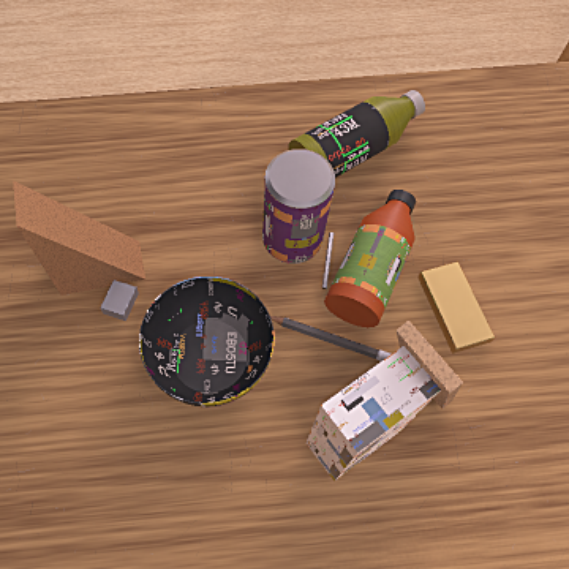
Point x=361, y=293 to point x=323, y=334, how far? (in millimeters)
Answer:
63
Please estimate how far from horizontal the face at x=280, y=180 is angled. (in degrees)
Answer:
1
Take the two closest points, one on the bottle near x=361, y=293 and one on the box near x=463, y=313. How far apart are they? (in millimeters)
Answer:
21
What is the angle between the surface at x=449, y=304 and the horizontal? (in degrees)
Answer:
0
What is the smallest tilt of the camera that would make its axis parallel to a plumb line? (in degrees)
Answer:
25
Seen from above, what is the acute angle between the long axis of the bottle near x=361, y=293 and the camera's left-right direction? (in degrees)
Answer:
65
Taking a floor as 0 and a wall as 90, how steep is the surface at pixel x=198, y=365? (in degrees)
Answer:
0
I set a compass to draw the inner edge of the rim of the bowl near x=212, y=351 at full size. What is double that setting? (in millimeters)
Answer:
125
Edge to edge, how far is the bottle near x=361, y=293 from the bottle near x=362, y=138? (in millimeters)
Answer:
52
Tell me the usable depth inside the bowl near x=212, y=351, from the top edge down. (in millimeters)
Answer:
53
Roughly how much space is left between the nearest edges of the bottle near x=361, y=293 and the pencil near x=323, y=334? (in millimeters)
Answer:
18
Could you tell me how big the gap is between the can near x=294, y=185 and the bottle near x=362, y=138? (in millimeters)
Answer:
27
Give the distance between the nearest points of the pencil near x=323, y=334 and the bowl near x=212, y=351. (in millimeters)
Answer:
22
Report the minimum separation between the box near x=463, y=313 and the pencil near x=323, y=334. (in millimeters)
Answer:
61
